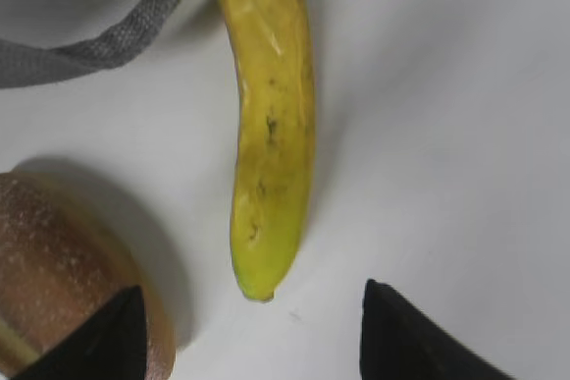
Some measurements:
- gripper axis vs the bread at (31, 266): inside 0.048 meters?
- No.
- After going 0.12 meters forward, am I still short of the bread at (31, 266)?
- No.
